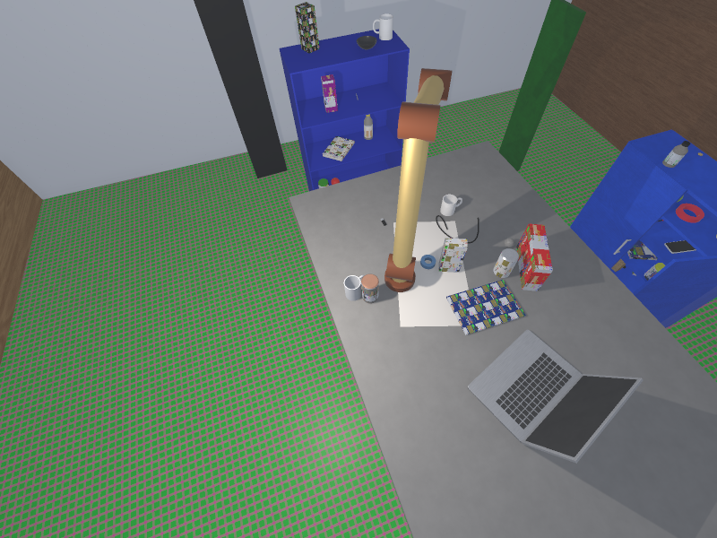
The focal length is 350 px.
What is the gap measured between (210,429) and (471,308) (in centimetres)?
167.2

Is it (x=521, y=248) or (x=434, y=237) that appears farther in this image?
(x=434, y=237)

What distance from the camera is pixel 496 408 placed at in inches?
45.75

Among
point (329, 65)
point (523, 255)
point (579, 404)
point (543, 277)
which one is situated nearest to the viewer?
point (579, 404)

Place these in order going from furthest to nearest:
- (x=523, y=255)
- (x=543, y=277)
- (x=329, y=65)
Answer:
(x=329, y=65) > (x=523, y=255) > (x=543, y=277)

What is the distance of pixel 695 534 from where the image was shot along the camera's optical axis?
970mm

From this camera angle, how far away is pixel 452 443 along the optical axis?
1.12 m

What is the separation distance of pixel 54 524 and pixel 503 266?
2568 mm

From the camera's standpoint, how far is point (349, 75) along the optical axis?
2.20 m

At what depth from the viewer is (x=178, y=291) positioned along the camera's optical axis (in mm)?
2606

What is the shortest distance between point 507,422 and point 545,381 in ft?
0.67

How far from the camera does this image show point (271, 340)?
2.36m

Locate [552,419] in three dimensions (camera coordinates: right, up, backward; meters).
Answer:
(0.606, -0.469, -1.105)

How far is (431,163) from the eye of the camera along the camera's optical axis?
6.114 feet

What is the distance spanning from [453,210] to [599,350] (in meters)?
0.79

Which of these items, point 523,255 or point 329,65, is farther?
point 329,65

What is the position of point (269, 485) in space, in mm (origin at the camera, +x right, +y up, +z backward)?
(-478, -1159, -1895)

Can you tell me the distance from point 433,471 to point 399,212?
2.676 feet

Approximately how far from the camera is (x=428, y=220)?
1.65 meters

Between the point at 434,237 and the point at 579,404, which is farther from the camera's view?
the point at 434,237

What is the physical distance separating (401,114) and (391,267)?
577 mm

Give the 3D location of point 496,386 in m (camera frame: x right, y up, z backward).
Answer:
(0.470, -0.397, -1.202)

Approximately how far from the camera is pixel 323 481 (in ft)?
6.21
